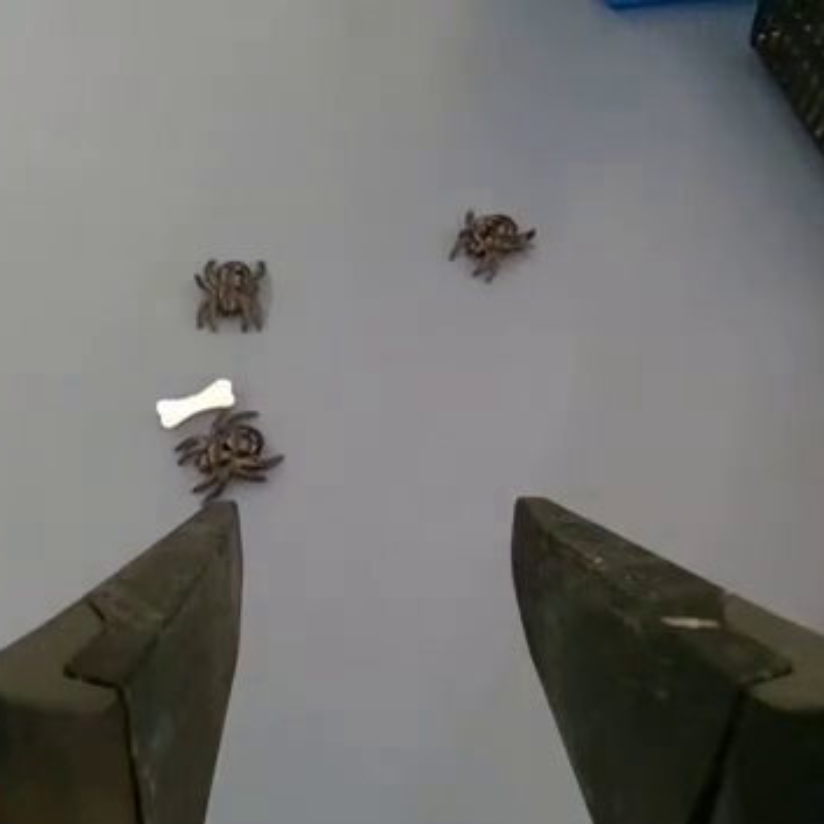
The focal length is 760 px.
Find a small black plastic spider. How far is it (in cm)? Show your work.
Pixel: (489, 241)
Endpoints: (460, 231), (510, 256)
Apparent span = √((510 − 460)² + (256 − 231)²) = 56 px
Physical span ≈ 2.0 cm
Depth = focal length × physical span ÷ apparent span = 760 × 2.0 ÷ 56 = 27.1 cm
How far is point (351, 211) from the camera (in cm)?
28.1
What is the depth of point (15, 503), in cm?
23.9
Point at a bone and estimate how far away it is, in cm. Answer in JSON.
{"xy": [215, 397], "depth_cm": 24.7}
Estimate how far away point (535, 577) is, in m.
0.097
